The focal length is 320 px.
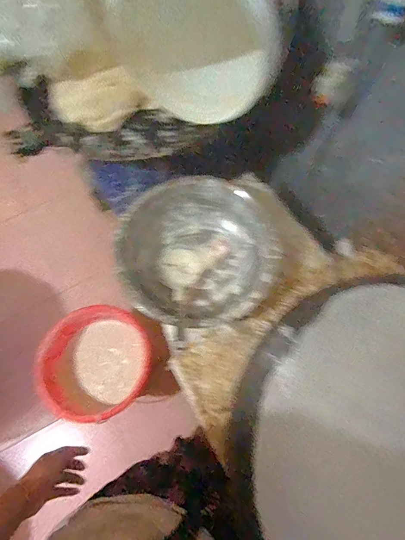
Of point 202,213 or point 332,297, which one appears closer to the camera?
point 332,297

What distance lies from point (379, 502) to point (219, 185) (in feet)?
2.424

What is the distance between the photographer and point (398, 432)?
51.0cm

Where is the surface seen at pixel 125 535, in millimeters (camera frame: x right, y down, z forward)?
(-107, 366, 440)

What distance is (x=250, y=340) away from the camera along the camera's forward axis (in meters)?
0.800

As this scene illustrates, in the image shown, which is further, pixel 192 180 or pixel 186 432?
pixel 186 432

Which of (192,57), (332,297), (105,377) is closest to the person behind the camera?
(332,297)

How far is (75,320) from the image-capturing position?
1185 mm

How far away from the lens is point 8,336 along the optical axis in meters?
1.318

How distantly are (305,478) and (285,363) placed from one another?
23.3 cm

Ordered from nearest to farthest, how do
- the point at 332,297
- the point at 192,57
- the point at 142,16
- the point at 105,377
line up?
1. the point at 332,297
2. the point at 142,16
3. the point at 192,57
4. the point at 105,377

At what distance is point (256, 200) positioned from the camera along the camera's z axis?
89.1 cm

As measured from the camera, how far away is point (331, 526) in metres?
0.510

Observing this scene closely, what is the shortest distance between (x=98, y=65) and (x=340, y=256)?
2.733ft

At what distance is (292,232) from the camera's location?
0.901 metres

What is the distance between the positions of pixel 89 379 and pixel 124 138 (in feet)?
2.761

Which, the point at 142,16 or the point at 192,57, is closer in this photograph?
the point at 142,16

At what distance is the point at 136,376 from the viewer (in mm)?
1099

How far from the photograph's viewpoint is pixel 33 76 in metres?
0.787

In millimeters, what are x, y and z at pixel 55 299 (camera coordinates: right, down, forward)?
(-633, 129, 1372)

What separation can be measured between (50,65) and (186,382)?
2.778 feet

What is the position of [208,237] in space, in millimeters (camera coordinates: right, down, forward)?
(18, -92, 912)

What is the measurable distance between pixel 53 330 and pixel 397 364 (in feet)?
3.397
